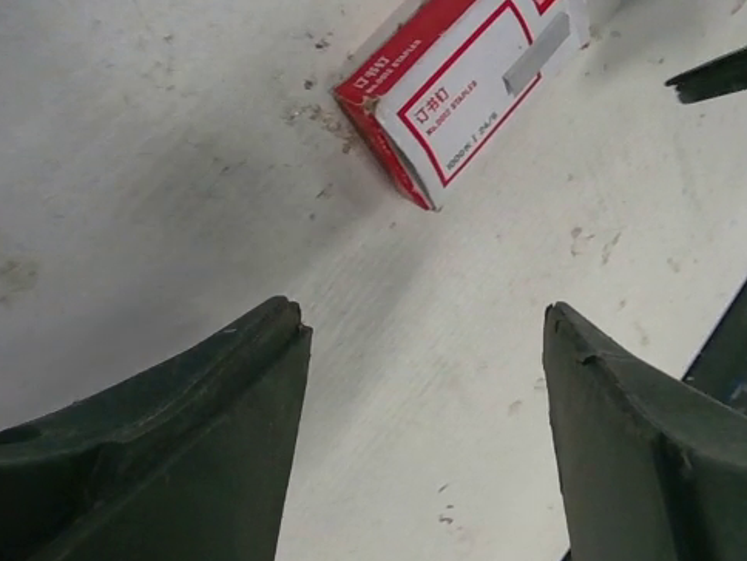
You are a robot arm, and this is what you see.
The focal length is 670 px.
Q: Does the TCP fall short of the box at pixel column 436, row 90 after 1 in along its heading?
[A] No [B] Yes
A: [B]
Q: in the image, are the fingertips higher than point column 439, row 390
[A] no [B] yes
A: [B]
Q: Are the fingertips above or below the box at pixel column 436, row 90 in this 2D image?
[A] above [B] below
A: [B]
